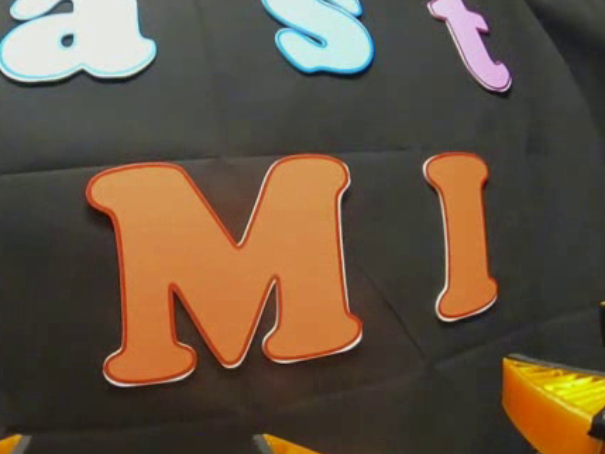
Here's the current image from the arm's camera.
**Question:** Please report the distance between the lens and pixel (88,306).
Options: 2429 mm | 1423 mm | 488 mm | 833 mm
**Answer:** 488 mm

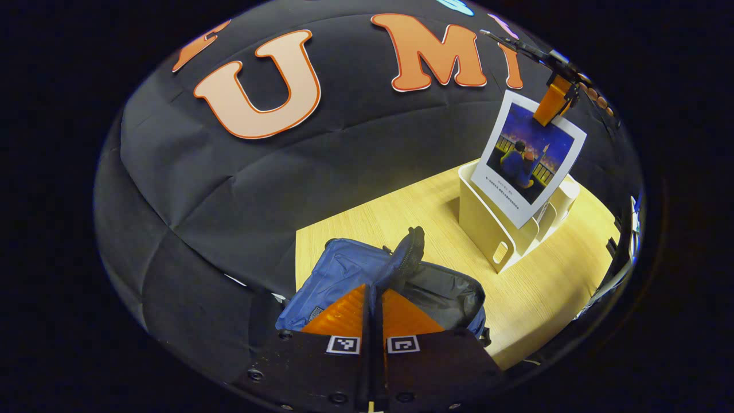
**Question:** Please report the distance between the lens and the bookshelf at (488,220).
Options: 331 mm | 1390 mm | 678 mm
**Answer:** 331 mm

